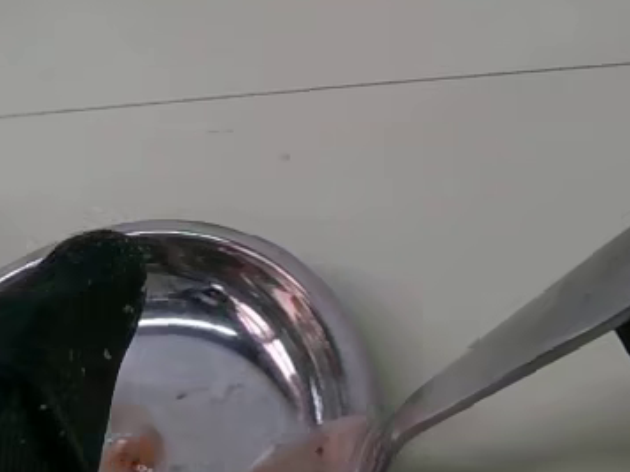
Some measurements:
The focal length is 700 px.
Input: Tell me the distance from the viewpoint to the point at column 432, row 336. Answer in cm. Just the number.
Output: 18.7
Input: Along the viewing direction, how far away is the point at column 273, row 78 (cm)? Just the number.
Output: 29.3
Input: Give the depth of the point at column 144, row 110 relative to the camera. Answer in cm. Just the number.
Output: 29.8
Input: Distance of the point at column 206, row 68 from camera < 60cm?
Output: Yes.
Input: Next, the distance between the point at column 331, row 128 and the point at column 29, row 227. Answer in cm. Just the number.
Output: 11.9
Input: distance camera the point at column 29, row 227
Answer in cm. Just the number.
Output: 25.9
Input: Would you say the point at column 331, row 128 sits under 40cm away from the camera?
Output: Yes.
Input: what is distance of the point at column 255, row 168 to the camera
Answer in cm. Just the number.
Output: 25.3
